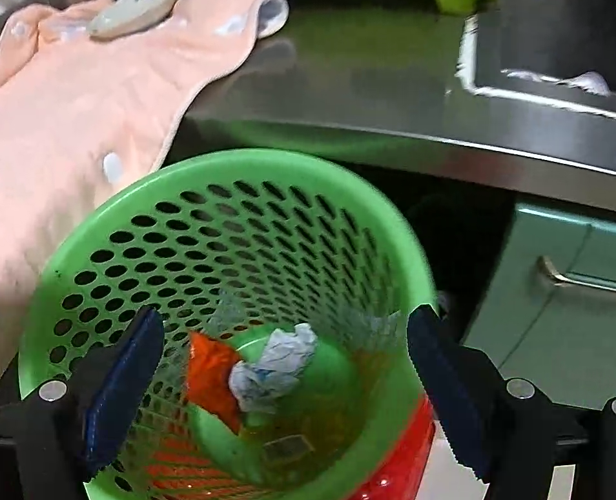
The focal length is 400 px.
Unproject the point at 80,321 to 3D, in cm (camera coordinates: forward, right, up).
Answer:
(27.6, -17.9, -6.1)

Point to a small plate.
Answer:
(135,11)

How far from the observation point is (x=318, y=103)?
0.279 m

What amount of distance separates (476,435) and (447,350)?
0.027m

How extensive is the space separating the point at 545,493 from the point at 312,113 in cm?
26.6

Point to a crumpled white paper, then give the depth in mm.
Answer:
(277, 363), 382 mm

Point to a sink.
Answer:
(594,53)

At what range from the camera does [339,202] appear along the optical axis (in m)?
0.273

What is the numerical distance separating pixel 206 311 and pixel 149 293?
3.18 inches

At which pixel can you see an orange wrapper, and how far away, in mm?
(213,376), 374 mm

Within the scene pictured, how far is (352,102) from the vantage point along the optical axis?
0.273 metres

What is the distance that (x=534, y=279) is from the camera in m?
0.297

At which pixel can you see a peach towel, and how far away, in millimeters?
(77, 105), 339 millimeters

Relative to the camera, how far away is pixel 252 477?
1.144ft

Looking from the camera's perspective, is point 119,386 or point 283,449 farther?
point 283,449

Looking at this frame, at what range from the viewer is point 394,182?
0.290 m

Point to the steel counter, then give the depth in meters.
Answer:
[349,92], 0.282 meters

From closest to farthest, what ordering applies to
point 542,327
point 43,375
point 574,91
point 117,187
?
1. point 43,375
2. point 574,91
3. point 117,187
4. point 542,327

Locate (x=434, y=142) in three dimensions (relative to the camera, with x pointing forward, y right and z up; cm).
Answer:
(23.7, 8.1, 6.7)

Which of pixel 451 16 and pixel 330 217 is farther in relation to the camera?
pixel 451 16

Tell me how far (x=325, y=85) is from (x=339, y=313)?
0.207 metres

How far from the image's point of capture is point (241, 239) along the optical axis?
357 millimetres

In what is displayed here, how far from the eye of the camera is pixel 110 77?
1.183 feet
